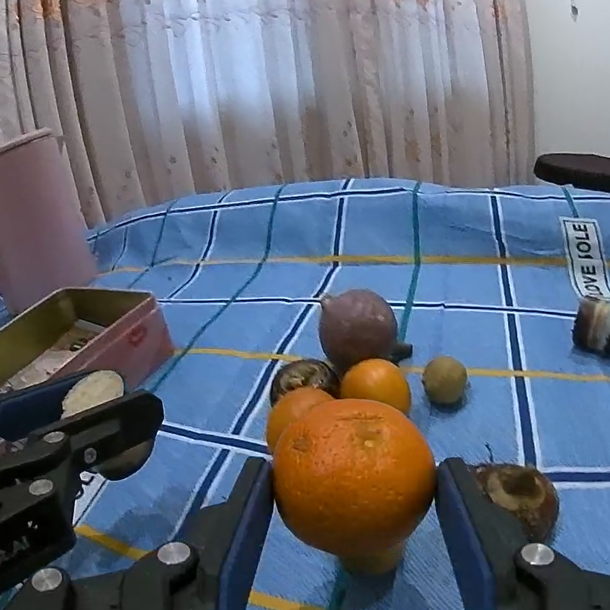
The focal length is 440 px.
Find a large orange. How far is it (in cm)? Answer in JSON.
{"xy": [352, 464], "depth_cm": 10.4}
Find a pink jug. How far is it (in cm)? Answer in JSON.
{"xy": [32, 227], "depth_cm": 41.0}
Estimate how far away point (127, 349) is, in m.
0.275
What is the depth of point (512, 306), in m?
0.317
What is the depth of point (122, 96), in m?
0.899
